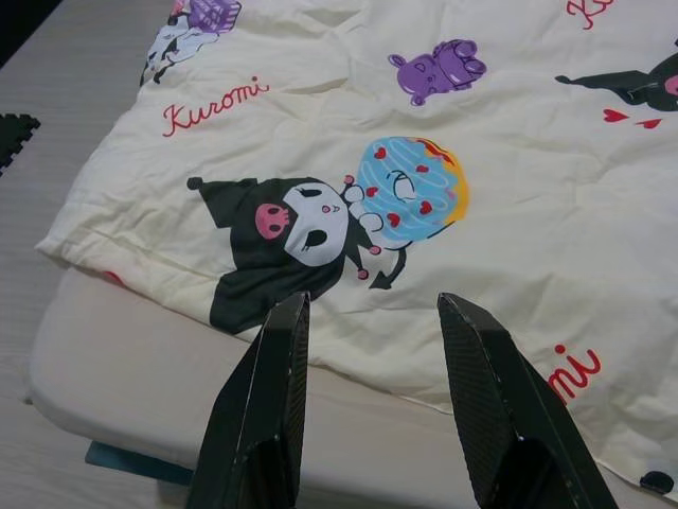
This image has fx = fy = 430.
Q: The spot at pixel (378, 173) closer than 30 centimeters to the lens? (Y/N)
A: N
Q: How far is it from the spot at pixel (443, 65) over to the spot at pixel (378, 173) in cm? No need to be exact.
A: 18
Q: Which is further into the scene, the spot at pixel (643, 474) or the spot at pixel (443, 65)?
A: spot at pixel (443, 65)
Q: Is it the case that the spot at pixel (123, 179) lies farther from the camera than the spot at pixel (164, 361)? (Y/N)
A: Y
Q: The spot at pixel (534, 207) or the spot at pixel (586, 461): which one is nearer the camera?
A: spot at pixel (586, 461)
